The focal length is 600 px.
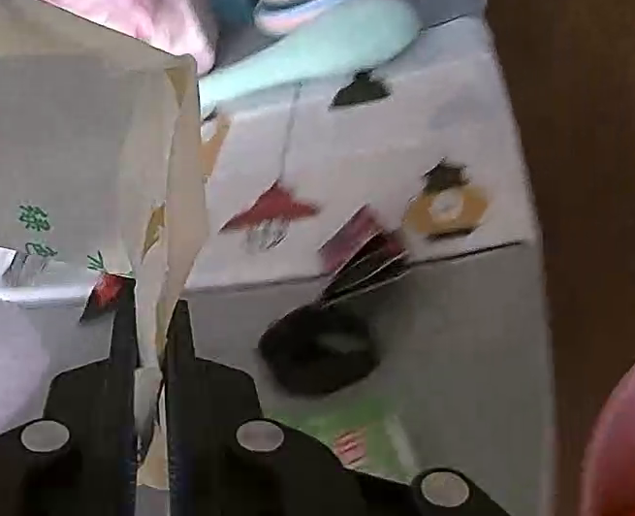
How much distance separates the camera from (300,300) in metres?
0.378

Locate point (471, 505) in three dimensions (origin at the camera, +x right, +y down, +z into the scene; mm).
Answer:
(23, 33, 75)

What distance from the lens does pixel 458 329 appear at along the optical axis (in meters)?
0.324

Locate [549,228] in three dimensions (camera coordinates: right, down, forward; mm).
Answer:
(376, -35, 907)

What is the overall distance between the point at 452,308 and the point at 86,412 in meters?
0.276

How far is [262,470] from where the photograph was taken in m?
0.079

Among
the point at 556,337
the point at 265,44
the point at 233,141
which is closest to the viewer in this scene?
the point at 233,141

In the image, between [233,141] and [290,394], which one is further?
[233,141]

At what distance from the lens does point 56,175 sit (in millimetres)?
140

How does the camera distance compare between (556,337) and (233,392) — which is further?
(556,337)

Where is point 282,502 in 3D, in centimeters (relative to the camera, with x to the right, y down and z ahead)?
(-0.3, 3.2, 7.3)

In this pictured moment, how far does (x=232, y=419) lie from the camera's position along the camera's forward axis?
0.088 m

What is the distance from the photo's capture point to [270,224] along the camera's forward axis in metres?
0.439

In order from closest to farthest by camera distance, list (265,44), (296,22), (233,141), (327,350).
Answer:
1. (327,350)
2. (233,141)
3. (296,22)
4. (265,44)

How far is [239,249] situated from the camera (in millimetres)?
429

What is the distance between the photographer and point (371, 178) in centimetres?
43.9

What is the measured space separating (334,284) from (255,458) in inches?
10.05

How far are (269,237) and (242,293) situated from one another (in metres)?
0.053

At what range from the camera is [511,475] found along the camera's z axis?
0.256 metres

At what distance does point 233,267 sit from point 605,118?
2.970 feet

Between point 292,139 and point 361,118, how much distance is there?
63 mm

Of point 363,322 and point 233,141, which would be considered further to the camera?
point 233,141

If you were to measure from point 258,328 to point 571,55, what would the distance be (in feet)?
3.746
